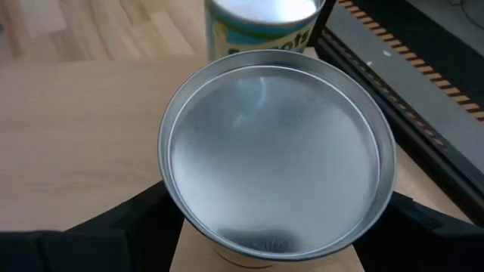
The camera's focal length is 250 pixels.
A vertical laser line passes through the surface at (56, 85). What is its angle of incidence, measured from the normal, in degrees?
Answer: 0 degrees
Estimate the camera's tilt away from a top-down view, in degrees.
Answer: 29 degrees
